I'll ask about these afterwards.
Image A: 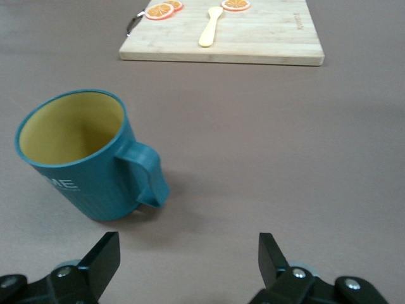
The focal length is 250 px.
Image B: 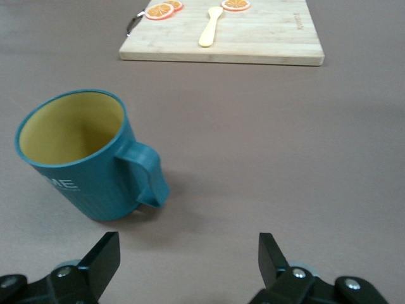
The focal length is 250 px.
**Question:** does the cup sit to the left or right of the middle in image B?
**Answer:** Left.

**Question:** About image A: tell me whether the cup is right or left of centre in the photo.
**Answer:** Left.

